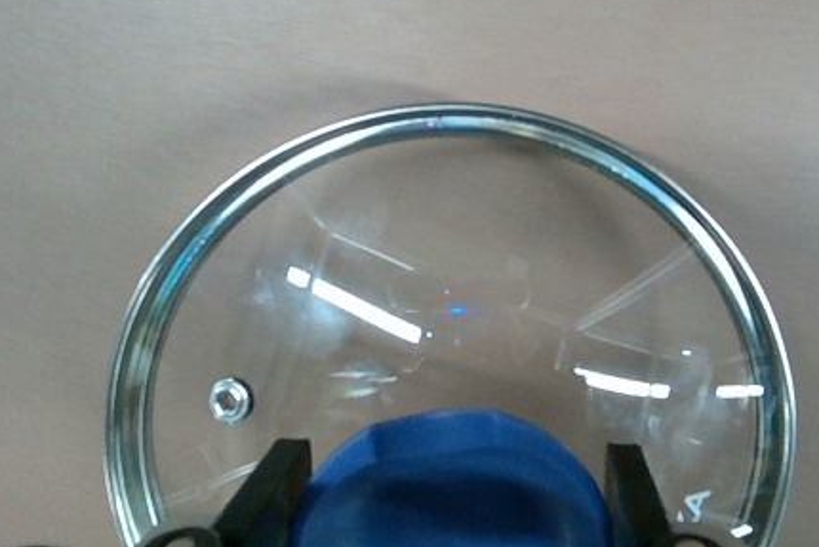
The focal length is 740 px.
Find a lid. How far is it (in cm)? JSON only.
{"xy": [414, 260], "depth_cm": 21.0}
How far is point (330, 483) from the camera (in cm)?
13.7
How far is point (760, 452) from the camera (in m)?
0.190
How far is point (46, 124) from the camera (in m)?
0.224
